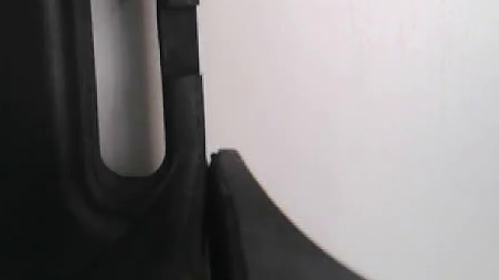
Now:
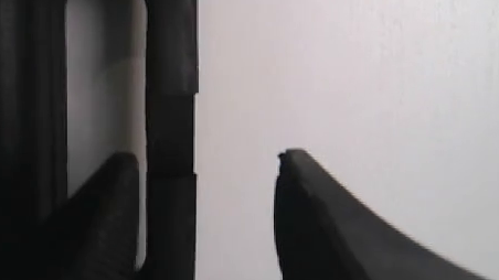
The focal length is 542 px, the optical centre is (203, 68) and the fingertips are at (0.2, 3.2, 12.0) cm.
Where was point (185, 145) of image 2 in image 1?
[191, 51]
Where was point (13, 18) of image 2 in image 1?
out of view
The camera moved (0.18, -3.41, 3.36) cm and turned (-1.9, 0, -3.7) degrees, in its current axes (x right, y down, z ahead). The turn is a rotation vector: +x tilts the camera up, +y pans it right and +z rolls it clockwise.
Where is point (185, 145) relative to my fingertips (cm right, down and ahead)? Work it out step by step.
In image 1: (191, 51)
Lens distortion: small
Corrected for the turn = (191, 51) rotated by (1.9, 0, 3.7) degrees = (193, 32)
Shift in y = 32 − 145 = -113 px
Pixels from centre = 32 − 68 = -36 px
Depth = (focal length × move down − pixels from centre × move ahead) ÷ shift = (542 × (-3.41) − (-36) × 3.36) ÷ (-113) = (-1848.22 − (-120.96)) ÷ (-113) = -1727.26 ÷ (-113) = 15.3 cm
Right of the camera = (x − centre x) × depth ÷ focal length = (185 − 203) × 15.3 ÷ 542 = -0.5 cm
Down from the camera = (y − centre y) × depth ÷ focal length = (145 − 68) × 15.3 ÷ 542 = 2.2 cm
Offset = (right, down, depth) − fingertips = (-0.5, 2.2, 15.3) − (0.2, 3.2, 12.0) = (-0.7, -1.0, 3.3) cm
Is that point where the fingertips would close? no
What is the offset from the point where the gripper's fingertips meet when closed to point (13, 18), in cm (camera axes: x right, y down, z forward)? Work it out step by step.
In image 1: out of view, so can't triangulate
Estimated depth ≈ 12.0 cm
Right of the camera = (x − centre x) × depth ÷ focal length = (13 − 203) × 12.0 ÷ 542 = -4.2 cm
Down from the camera = (y − centre y) × depth ÷ focal length = (18 − 68) × 12.0 ÷ 542 = -1.1 cm
Offset = (right, down, depth) − fingertips = (-4.2, -1.1, 12.0) − (0.2, 3.2, 12.0) = (-4.4, -4.3, 0.0) cm
Is that point where the fingertips would close? no
